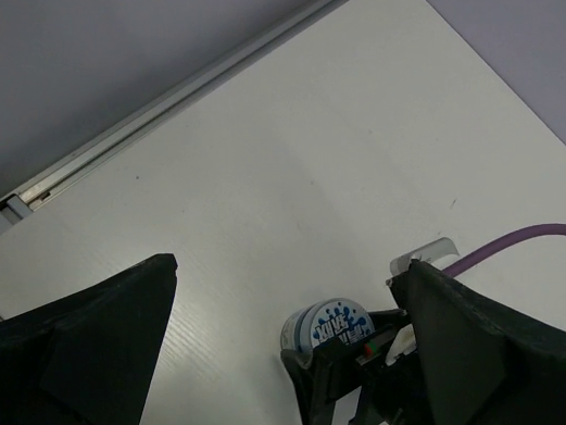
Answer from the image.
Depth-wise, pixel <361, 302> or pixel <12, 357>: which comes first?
pixel <12, 357>
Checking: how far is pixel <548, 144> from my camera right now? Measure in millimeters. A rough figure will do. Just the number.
645
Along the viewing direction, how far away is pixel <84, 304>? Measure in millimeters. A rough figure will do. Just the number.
99
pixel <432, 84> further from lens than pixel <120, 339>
Yes
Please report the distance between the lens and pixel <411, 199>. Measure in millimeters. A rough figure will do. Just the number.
517
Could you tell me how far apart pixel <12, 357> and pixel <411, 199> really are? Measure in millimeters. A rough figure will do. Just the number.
491
